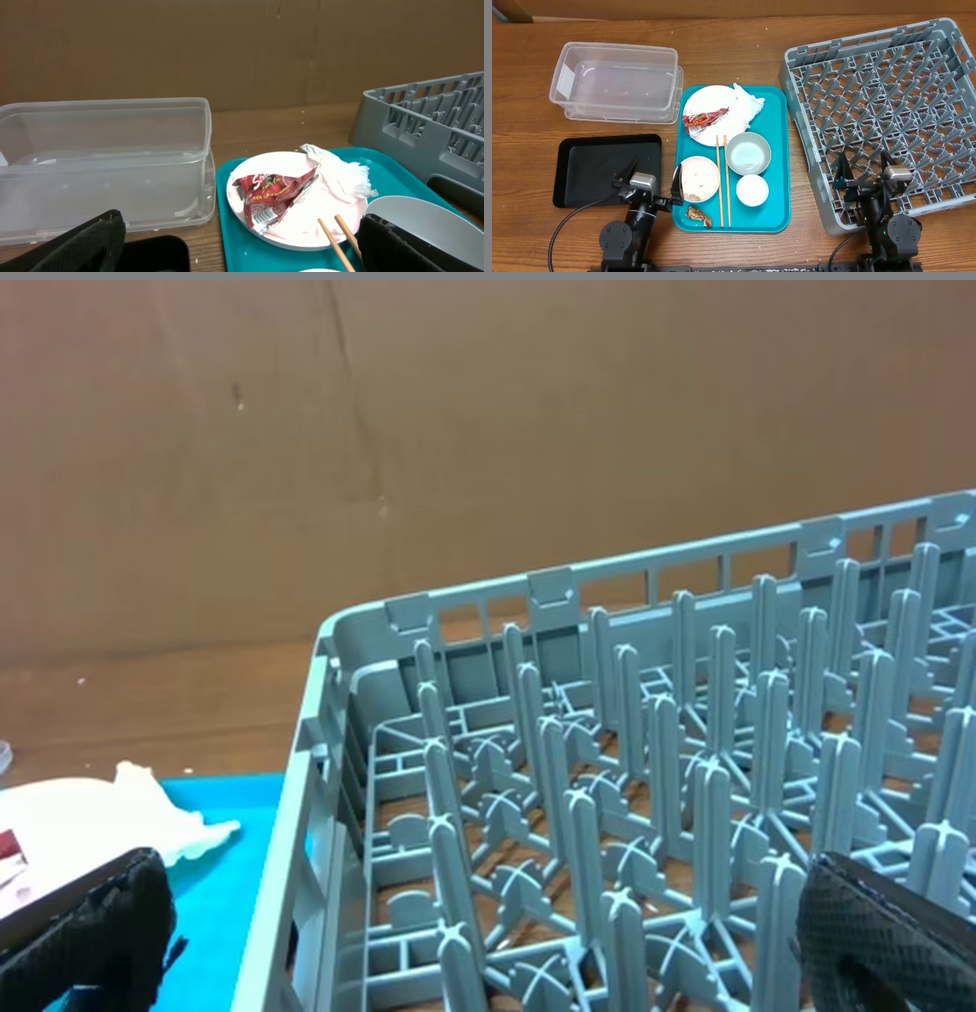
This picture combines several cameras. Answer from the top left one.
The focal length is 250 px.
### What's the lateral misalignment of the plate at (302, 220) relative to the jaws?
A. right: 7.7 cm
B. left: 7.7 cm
A

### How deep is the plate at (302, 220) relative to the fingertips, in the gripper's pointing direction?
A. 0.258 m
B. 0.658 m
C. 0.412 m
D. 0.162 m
D

